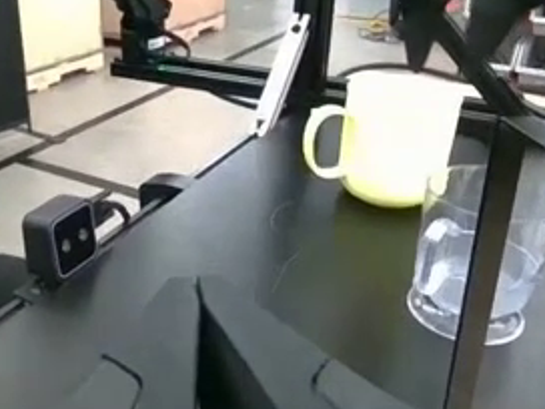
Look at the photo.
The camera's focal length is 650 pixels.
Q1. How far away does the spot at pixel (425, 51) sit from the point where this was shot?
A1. 51.4 cm

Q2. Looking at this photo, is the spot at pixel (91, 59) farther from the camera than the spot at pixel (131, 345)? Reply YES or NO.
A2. YES

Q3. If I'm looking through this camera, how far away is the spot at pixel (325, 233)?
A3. 51.6 cm

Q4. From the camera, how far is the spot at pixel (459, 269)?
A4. 39.3 cm

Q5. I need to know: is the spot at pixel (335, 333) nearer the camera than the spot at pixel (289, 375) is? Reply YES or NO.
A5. NO

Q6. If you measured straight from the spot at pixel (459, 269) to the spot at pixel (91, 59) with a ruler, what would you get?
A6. 338.2 cm

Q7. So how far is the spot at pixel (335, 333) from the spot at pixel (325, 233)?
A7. 12.3 cm

